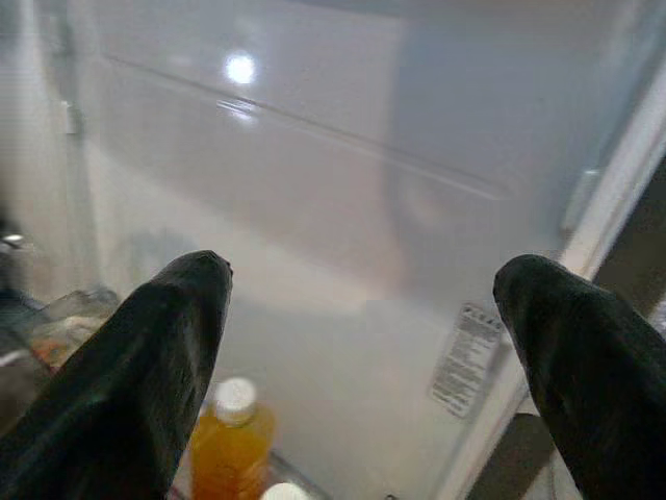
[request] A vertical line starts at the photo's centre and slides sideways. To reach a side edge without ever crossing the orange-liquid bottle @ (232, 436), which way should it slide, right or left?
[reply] right
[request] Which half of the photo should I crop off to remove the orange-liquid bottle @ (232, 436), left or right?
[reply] left
